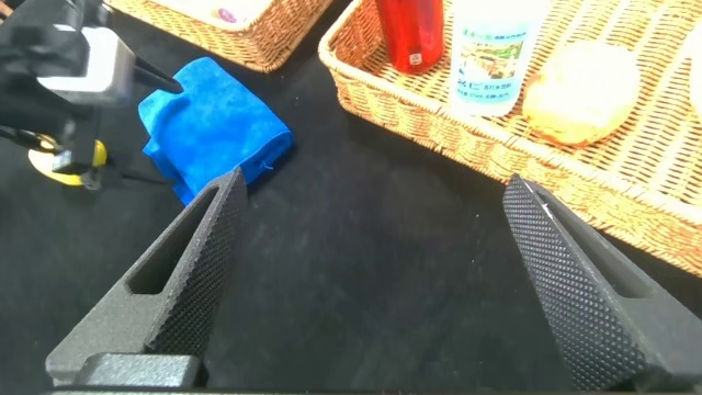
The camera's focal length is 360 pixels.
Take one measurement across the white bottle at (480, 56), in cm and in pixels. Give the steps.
Actual size ≈ 5.5 cm
Edge pixels: (452, 55), (529, 59)
Apparent size = √((529 − 452)² + (59 − 55)²) = 77 px
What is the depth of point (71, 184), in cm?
42.5
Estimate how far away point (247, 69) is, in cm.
42.8
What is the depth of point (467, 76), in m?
0.277
